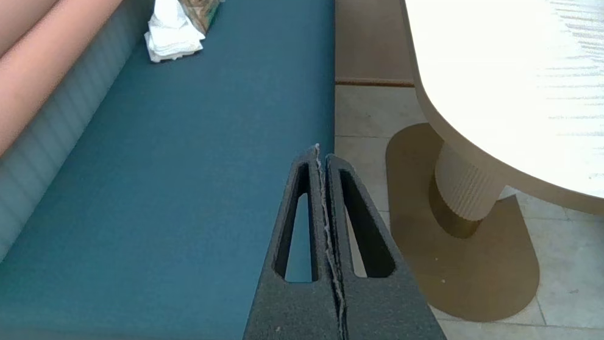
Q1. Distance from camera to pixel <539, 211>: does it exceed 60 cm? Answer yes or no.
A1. yes

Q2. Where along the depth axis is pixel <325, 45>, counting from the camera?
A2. 41.4 in

